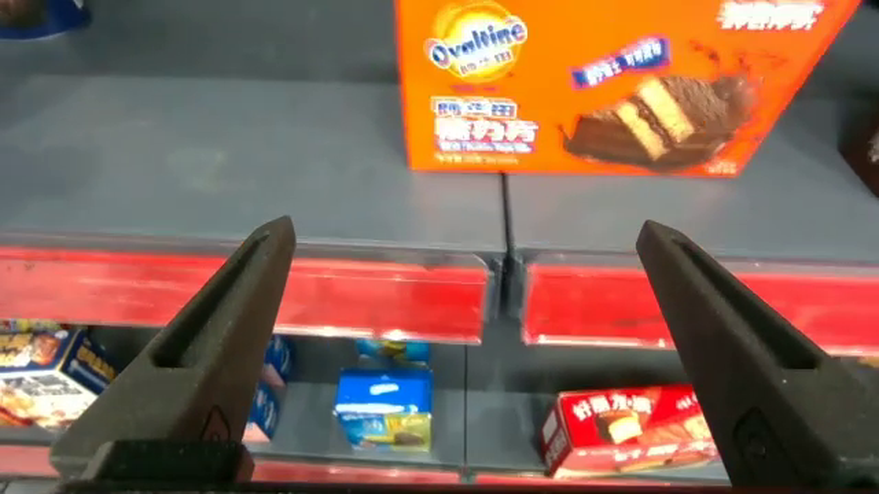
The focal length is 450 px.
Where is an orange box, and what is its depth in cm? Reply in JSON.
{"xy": [574, 87], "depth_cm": 22.1}
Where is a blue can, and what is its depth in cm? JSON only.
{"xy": [50, 22], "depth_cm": 34.8}
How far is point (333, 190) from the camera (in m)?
0.252
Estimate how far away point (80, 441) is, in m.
0.063
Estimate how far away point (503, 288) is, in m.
0.246
